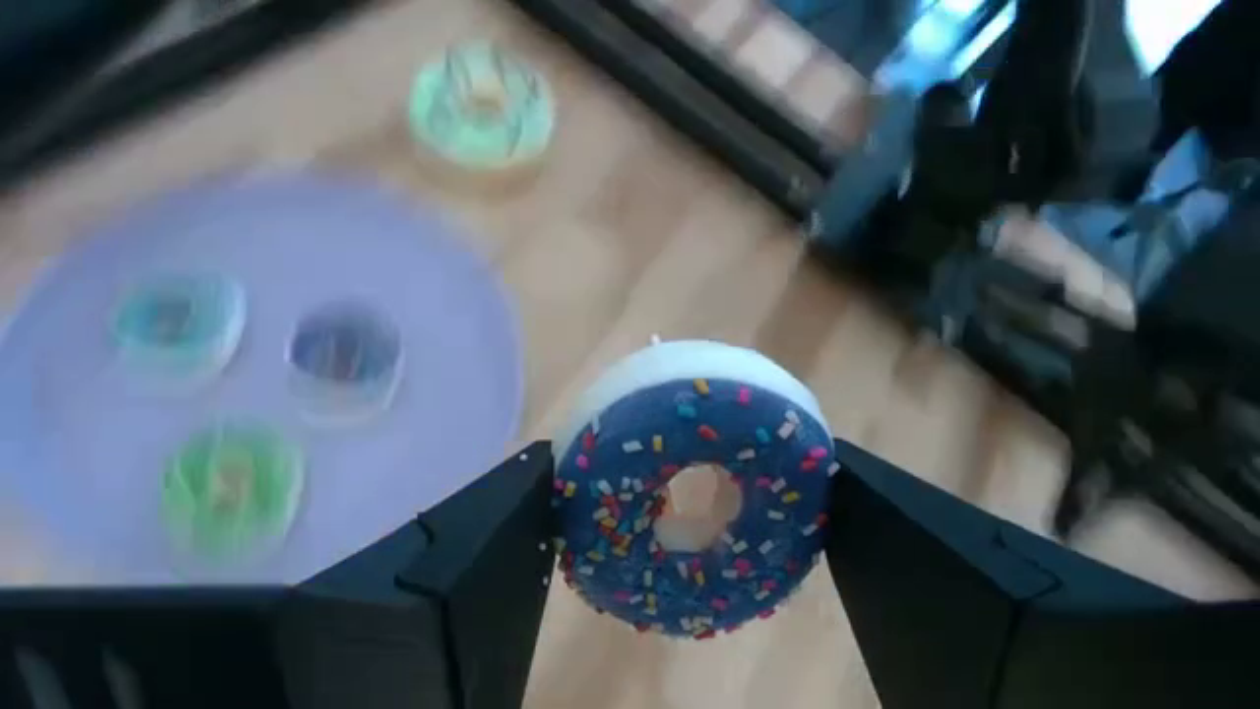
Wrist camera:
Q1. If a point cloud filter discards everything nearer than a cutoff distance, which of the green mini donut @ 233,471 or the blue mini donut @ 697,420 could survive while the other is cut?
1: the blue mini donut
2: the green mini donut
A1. 2: the green mini donut

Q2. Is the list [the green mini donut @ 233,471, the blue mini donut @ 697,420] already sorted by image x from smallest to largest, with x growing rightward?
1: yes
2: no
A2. 1: yes

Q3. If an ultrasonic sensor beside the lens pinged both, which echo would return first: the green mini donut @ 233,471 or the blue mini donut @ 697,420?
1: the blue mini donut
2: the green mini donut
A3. 1: the blue mini donut

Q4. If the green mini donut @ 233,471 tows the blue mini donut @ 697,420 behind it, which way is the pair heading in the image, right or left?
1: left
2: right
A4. 1: left

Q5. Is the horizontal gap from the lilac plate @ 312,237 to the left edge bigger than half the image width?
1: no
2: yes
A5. 1: no

